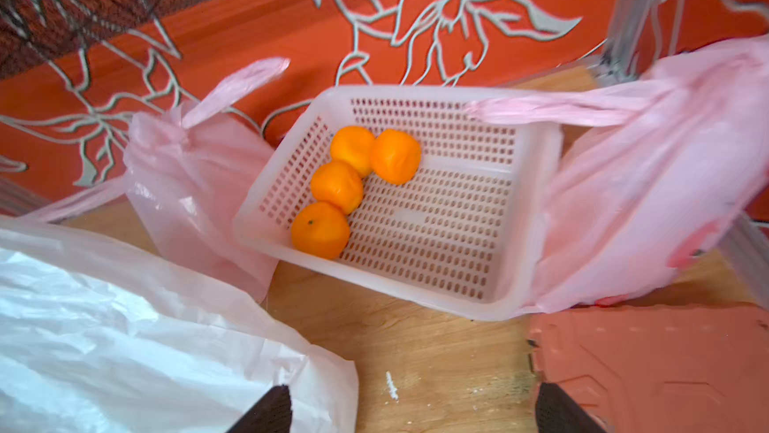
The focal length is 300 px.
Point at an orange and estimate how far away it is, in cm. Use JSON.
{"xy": [319, 225], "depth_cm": 39.1}
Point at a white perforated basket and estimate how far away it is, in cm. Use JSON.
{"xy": [445, 235], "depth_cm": 39.7}
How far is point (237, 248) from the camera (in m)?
0.370
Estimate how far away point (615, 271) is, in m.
0.227
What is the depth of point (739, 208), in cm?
19.8
